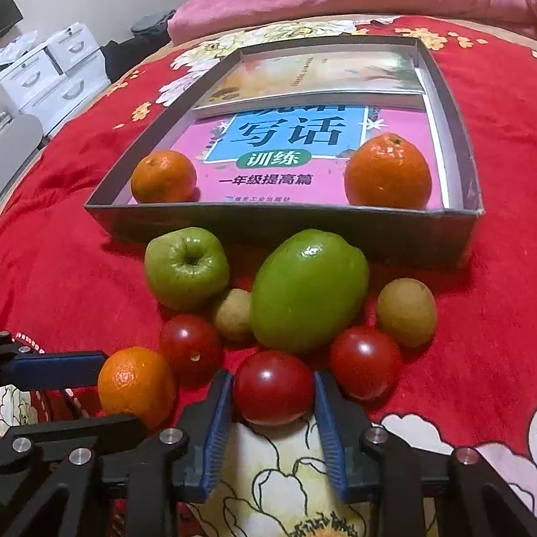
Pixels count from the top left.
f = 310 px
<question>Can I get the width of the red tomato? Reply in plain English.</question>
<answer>I'd put it at 1.2 inches.</answer>
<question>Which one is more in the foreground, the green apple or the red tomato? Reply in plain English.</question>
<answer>The red tomato.</answer>
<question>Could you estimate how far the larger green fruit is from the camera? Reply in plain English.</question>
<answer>Roughly 4.3 inches from the viewpoint.</answer>
